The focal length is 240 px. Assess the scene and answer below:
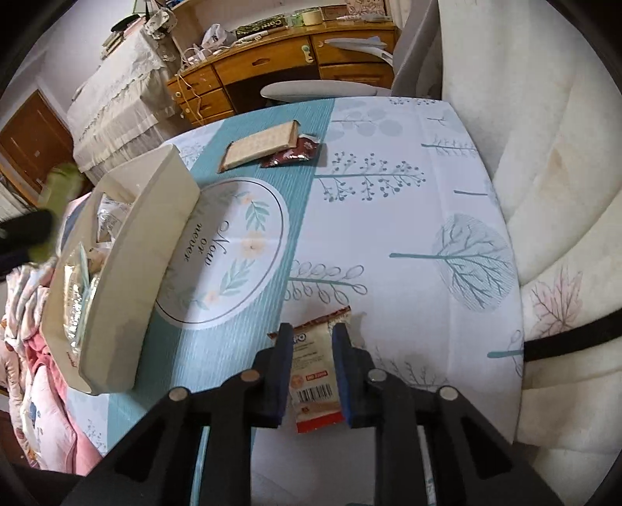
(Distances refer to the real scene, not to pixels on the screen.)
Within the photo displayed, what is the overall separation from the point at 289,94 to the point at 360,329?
17.36 inches

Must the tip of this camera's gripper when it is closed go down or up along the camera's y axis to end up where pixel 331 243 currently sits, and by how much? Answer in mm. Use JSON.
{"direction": "up", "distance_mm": 60}

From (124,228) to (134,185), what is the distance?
0.228 metres

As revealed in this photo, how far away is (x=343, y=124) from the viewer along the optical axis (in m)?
0.307

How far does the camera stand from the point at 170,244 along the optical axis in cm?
25.4

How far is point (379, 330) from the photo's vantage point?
0.600 ft

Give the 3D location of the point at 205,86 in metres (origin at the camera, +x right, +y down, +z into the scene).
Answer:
(-0.552, -0.936, 0.872)

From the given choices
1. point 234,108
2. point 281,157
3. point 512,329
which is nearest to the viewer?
point 512,329

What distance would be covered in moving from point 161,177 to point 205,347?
19.4 cm

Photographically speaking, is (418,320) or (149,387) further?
(149,387)

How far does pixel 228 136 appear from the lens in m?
0.365

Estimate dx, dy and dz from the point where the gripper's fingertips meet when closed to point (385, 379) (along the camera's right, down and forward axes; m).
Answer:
(0.023, 0.000, -0.059)

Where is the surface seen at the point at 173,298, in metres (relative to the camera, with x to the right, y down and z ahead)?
(-0.161, 0.035, 0.240)

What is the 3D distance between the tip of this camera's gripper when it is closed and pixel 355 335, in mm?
68

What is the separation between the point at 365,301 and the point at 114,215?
15.44 inches

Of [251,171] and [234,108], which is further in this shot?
[234,108]

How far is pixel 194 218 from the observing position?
11.26 inches

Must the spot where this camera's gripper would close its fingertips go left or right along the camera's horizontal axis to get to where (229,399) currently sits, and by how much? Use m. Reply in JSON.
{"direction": "left", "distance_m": 0.026}

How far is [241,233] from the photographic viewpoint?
0.837 feet

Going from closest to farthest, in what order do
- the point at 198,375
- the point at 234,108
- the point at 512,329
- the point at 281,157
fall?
the point at 512,329, the point at 198,375, the point at 281,157, the point at 234,108

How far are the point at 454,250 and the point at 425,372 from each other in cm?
11.4

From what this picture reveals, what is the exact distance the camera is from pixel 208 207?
0.946ft

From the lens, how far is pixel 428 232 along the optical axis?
0.683 ft

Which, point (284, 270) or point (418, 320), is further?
point (284, 270)

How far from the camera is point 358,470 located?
0.136 m

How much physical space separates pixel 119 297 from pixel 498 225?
402mm

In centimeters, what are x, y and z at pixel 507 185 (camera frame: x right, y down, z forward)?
(21.3, -9.0, 18.4)
